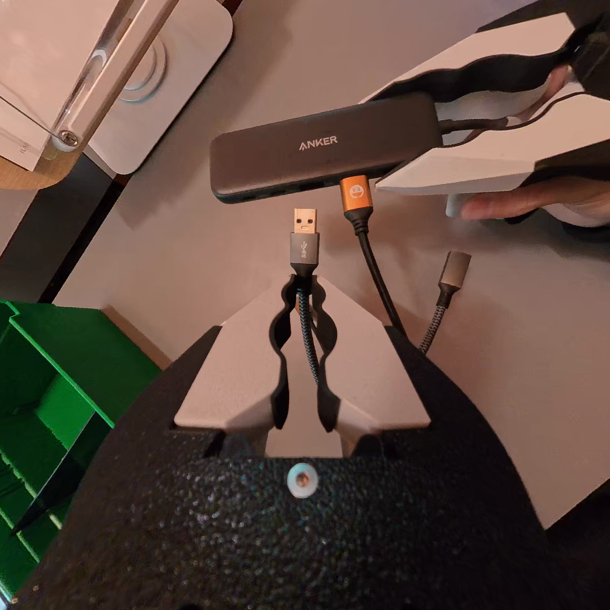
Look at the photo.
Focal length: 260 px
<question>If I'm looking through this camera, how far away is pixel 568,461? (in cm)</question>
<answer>22.9 cm</answer>
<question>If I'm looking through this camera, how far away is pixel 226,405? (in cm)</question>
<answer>6.8 cm</answer>
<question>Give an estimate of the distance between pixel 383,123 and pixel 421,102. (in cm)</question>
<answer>2.2 cm</answer>
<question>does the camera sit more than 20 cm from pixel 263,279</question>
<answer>yep</answer>
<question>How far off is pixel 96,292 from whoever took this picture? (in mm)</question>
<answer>338 mm</answer>
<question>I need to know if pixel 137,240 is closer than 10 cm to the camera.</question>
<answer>nope</answer>
